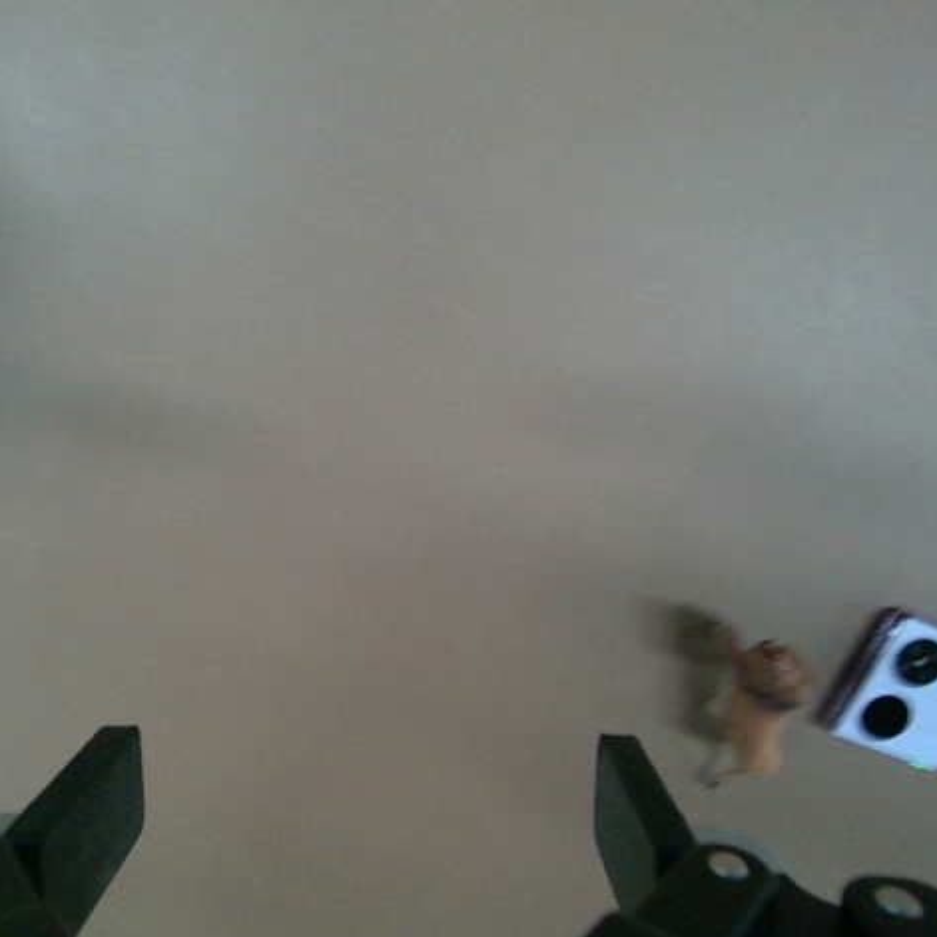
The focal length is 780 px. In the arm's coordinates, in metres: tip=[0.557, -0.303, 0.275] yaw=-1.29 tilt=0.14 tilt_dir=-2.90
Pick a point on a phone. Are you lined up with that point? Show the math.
Phone: at (916, 682)
Going straight down, the gripper lands at: (402, 487)
Gap right in the picture ≈ 0.295 m
Gap up in the picture ≈ -0.120 m
Picture right, in the arm's axes = (cos(yaw), sin(yaw)) = (cos(-1.29), sin(-1.29)) = (0.277, -0.961)
Picture up, in the arm's axes = (-sin(yaw), cos(yaw)) = (0.961, 0.277)
Move = gap right * picture right + gap up * picture up = 0.295 * (0.277, -0.961) + (-0.120) * (0.961, 0.277) = (-0.034, -0.317) m
New position = tip + move = (0.557, -0.303) + (-0.034, -0.317) = (0.523, -0.620) m
Length of the move = sqrt((-0.034)^2 + (-0.317)^2) = 0.319 m
Lined up (within 0.02 m)? 0.319 >= 0.02, so no
